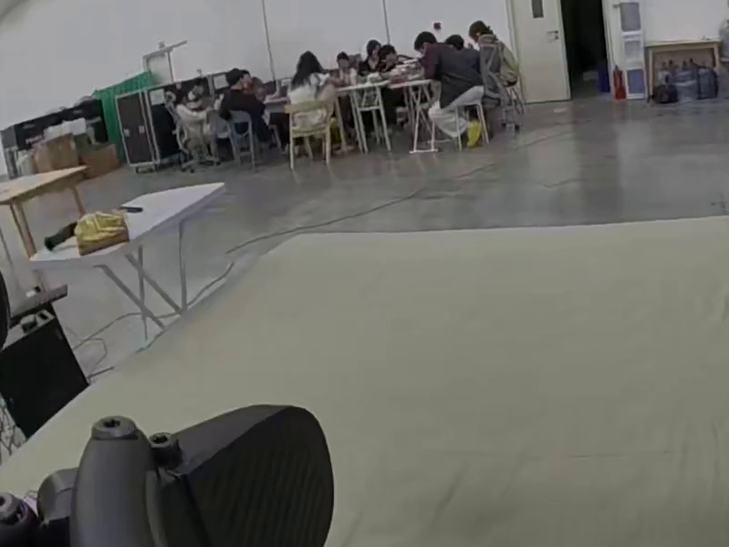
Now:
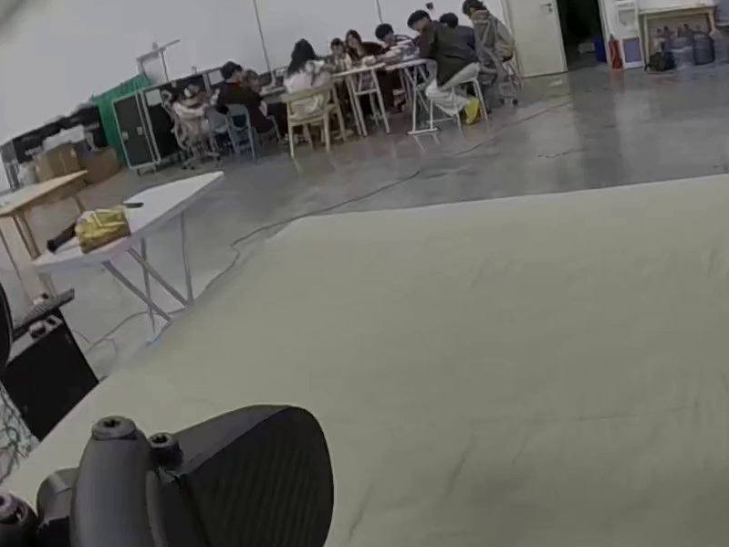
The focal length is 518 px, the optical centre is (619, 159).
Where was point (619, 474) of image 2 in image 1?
[605, 511]
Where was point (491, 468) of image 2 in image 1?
[480, 499]
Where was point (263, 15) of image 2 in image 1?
[271, 23]
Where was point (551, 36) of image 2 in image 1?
[556, 63]
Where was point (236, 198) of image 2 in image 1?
[234, 206]
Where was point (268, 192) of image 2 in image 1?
[266, 202]
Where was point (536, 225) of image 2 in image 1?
[533, 257]
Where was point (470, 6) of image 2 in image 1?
[476, 30]
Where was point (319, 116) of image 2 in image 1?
[321, 129]
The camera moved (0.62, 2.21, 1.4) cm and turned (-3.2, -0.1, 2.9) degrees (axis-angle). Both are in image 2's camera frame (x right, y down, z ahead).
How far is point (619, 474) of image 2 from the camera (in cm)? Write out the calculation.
Same point in image 1: (605, 511)
Lens distortion: too large to triangulate
Depth by eye ≈ 55.2 cm
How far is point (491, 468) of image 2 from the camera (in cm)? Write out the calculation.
Same point in image 1: (480, 499)
Lens distortion: too large to triangulate
Depth by eye ≈ 57.7 cm
